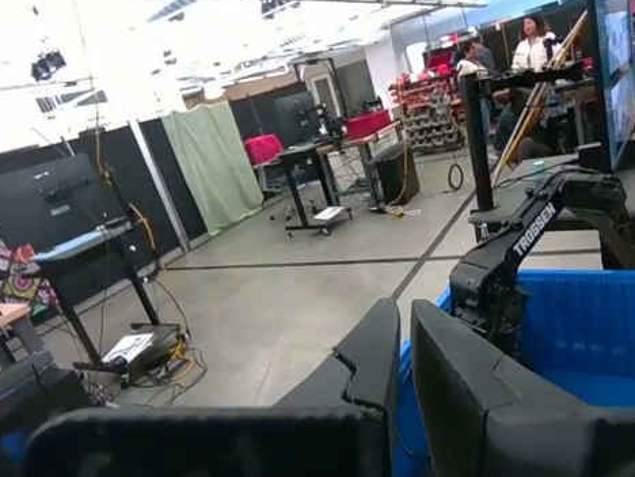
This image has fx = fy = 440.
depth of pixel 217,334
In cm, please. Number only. 353.9
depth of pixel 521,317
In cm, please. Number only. 57.4
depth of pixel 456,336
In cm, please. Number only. 7.9
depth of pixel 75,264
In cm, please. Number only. 313.8
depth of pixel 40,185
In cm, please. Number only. 309.0
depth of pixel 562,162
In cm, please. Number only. 148.3
